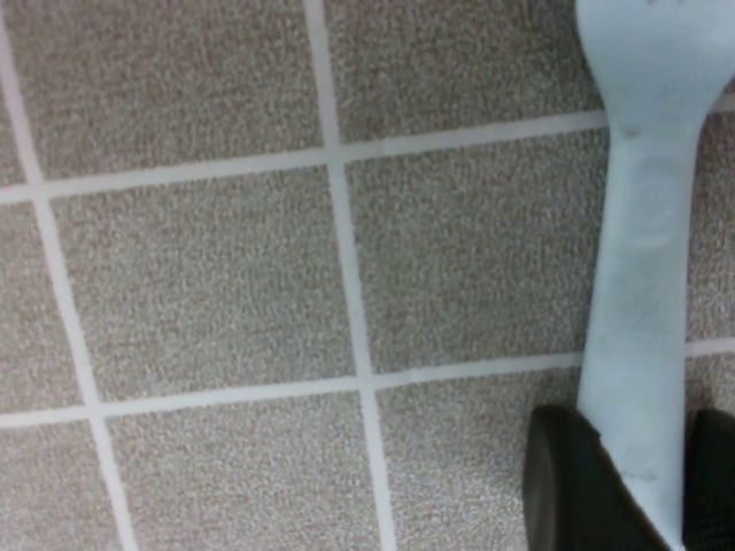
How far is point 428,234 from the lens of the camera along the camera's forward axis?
117 mm

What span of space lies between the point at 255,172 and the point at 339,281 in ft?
0.076

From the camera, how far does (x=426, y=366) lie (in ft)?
0.405

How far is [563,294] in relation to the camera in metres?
0.119

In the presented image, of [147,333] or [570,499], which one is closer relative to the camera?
[570,499]

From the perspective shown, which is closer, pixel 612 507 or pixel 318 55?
pixel 612 507

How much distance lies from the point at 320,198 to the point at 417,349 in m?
0.032

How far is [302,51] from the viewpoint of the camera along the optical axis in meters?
0.111

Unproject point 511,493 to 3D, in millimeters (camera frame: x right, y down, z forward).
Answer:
(27, 38, 129)

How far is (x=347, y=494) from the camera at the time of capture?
13.1 centimetres

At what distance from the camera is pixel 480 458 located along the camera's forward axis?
12.7 cm

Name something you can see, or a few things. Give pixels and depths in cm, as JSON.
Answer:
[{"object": "light blue fork", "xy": [643, 288], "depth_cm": 11.5}]

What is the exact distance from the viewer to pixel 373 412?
12.6 centimetres

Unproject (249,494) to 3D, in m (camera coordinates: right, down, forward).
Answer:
(-0.022, 0.040, 0.132)

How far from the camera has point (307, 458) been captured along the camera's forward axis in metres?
0.129

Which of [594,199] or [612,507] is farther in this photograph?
[594,199]

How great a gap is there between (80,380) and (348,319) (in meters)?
0.050

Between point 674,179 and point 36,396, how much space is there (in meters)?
0.117
